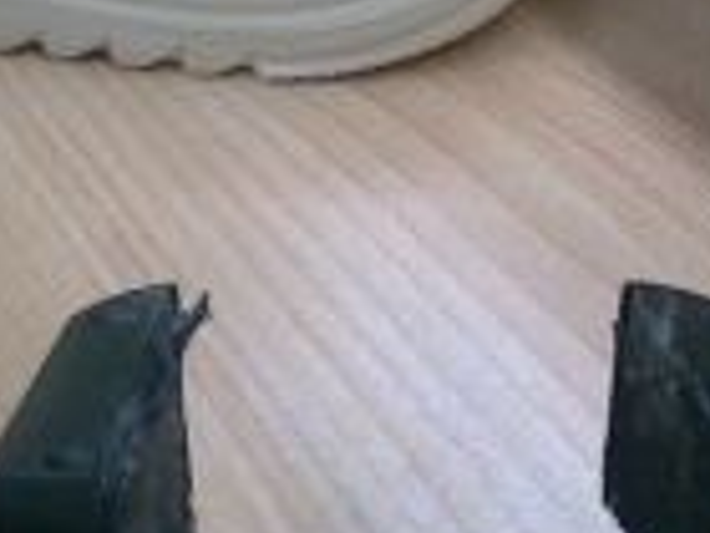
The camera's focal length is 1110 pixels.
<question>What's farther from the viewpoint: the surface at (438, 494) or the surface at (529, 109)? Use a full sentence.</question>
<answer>Of the two, the surface at (438, 494) and the surface at (529, 109), the farther is the surface at (529, 109).</answer>
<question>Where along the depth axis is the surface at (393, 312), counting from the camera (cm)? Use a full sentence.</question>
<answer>The distance between the lens and the surface at (393, 312) is 18.6 cm.</answer>
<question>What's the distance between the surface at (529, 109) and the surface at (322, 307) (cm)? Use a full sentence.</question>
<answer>The surface at (529, 109) and the surface at (322, 307) sit about 5.7 cm from each other.</answer>
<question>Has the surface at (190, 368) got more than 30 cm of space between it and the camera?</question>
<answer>No</answer>
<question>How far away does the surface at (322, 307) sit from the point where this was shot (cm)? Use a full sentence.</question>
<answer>The surface at (322, 307) lies at roughly 18.7 cm from the camera.</answer>
